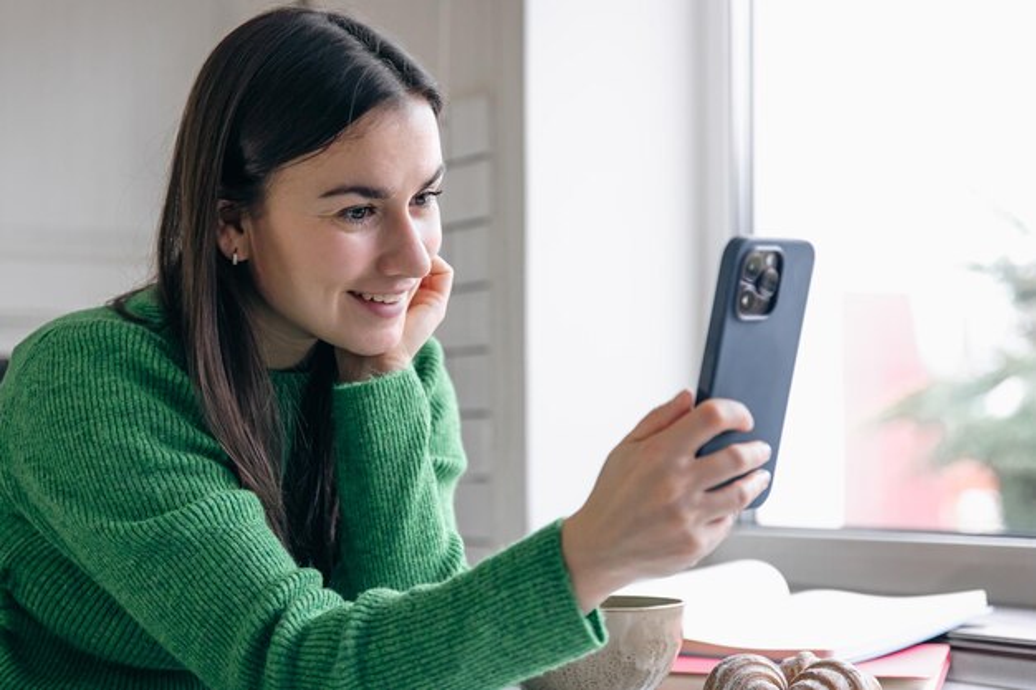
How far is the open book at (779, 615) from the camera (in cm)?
133.2
